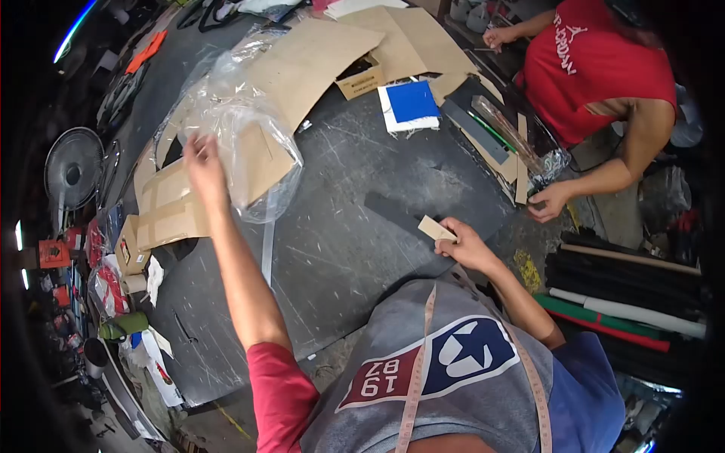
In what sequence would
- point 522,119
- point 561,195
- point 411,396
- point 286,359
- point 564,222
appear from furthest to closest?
1. point 564,222
2. point 522,119
3. point 561,195
4. point 286,359
5. point 411,396

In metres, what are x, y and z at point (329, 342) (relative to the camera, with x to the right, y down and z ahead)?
(-0.088, 0.274, 0.553)

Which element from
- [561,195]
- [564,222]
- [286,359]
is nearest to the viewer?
[286,359]

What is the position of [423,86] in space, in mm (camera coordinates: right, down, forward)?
(159, -393, 501)

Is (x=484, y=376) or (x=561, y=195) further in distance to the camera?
(x=561, y=195)

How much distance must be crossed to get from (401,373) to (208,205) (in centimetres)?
37.3

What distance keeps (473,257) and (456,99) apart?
418 millimetres

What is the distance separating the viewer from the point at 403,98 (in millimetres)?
508

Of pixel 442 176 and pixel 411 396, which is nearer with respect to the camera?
pixel 411 396

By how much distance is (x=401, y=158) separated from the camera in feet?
1.725

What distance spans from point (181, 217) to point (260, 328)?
460mm

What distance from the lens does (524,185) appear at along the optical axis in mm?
493

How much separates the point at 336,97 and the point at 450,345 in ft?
1.980

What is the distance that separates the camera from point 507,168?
1.640 ft

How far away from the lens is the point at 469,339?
0.831 ft

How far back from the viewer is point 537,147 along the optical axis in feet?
1.605

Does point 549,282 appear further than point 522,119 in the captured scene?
Yes

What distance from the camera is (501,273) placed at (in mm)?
364

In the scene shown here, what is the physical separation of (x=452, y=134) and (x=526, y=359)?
0.510 m

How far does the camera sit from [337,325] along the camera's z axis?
1.808 feet

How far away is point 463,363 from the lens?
0.227m

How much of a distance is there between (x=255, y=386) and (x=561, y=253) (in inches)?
75.20

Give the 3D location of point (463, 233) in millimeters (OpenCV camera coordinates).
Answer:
(189, -7, 410)
